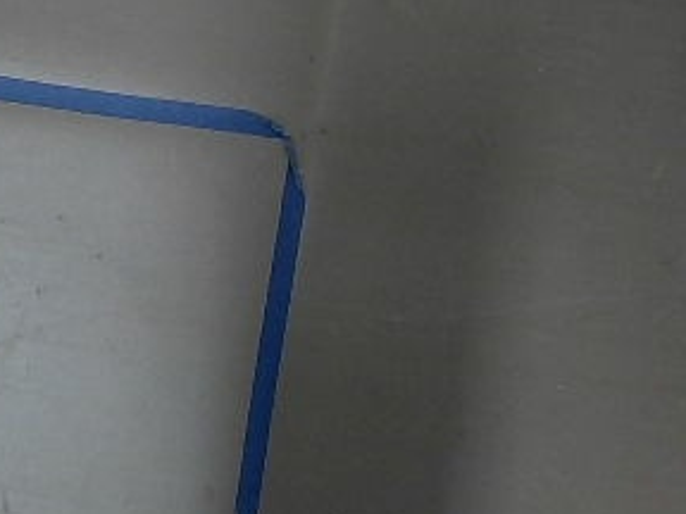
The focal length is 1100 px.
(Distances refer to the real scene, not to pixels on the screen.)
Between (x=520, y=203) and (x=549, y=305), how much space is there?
4.6cm

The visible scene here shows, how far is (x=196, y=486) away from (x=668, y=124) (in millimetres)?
252

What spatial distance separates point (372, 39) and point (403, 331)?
0.409 feet

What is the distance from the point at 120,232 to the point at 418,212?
0.13 m

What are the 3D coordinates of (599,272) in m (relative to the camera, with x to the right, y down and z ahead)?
(0.107, 0.006, 0.485)

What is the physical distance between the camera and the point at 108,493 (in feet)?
1.57

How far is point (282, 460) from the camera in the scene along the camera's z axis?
0.48 m

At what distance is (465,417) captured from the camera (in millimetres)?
491

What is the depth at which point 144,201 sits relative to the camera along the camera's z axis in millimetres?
457

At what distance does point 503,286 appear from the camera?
482 mm

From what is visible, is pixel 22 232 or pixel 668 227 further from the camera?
pixel 668 227

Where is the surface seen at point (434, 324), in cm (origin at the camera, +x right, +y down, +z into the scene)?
(3.8, 2.9, 48.2)

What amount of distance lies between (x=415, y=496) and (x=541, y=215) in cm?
13.4

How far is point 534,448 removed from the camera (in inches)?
19.56

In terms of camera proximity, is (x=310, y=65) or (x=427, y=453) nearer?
(x=310, y=65)

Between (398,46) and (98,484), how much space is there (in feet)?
0.75

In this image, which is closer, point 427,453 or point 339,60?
point 339,60

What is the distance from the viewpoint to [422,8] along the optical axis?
17.95 inches

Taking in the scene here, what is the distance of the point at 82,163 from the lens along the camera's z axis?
1.481 feet

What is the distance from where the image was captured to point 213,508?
486mm

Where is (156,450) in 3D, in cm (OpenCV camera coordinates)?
(-8.1, 8.5, 47.8)
